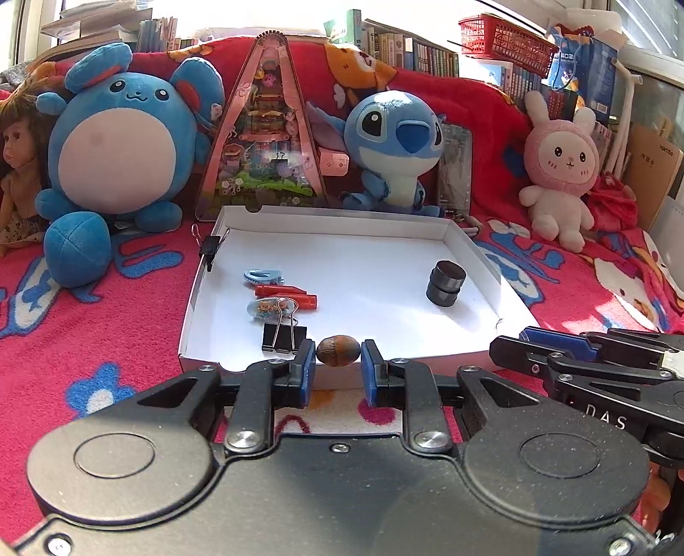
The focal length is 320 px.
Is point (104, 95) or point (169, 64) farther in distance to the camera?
point (169, 64)

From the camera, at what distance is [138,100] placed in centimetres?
26.5

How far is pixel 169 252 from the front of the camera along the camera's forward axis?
0.315 meters

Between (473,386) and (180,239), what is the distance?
35.0 centimetres

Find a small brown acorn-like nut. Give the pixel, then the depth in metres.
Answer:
[338,350], 0.147 metres

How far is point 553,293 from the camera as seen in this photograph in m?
0.364

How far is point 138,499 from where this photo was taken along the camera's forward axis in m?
0.035

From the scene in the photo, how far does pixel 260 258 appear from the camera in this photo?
0.328 m

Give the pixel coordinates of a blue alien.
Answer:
[393,141]

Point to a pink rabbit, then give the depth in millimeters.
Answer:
(560,171), 468 millimeters

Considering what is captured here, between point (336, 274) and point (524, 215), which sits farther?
point (524, 215)

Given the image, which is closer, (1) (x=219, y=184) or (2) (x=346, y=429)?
(2) (x=346, y=429)

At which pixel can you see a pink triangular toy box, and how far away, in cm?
[267,141], 36.7 cm

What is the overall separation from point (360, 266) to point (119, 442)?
0.307 meters

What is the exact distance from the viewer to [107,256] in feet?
0.849

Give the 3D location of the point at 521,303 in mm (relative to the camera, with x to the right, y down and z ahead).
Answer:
(180, 33, 279)

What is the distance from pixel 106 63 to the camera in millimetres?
225

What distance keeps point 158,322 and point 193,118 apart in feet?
0.828

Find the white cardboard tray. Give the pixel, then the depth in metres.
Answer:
[470,248], 0.368 metres

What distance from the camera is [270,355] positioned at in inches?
9.02

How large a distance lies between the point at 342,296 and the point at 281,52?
273mm

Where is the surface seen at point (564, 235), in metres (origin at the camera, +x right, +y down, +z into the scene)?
(0.423, -0.065, 0.492)

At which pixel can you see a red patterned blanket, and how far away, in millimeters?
[86, 325], 210 millimeters
